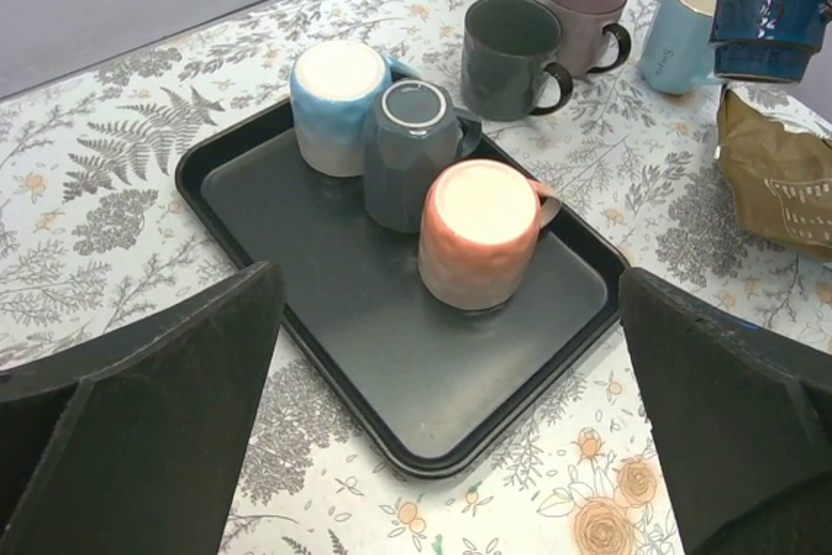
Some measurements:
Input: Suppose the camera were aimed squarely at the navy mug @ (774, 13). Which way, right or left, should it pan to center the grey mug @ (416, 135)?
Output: left
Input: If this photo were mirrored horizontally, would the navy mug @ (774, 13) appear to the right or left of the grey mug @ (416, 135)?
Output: left
